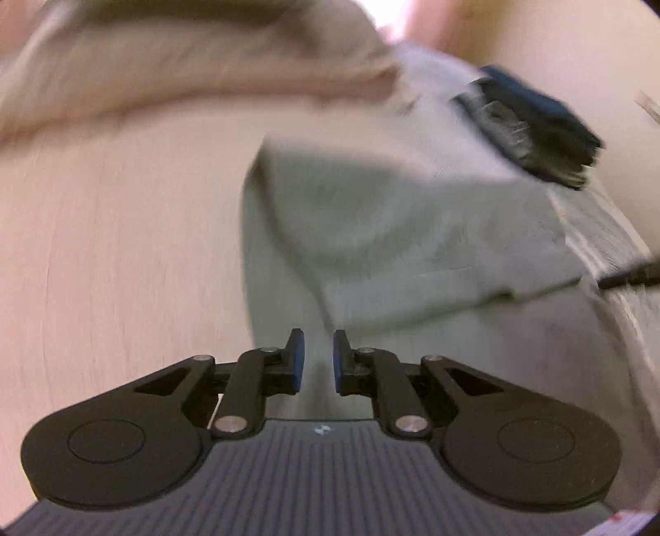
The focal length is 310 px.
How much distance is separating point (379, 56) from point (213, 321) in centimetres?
49.9

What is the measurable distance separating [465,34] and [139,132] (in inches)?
76.58

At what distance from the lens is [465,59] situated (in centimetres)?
149.5

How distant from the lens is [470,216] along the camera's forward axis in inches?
12.30

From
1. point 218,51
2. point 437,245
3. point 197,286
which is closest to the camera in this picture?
point 197,286

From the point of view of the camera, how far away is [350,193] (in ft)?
0.835

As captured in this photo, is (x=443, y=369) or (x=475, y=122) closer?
(x=443, y=369)

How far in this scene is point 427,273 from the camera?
244mm

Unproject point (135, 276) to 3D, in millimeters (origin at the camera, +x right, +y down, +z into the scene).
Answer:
(-149, 6, 205)

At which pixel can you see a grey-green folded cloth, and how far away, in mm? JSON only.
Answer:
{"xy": [392, 231], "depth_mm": 253}

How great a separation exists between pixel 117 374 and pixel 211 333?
0.075 meters

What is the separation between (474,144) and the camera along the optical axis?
0.501m

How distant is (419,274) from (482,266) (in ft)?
0.265

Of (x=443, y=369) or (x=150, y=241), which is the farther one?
(x=150, y=241)

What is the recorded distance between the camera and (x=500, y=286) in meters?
0.261

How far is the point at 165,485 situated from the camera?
0.129 ft

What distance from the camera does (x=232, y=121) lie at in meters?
0.363

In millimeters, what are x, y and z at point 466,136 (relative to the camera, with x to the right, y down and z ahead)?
(269, -257, 516)
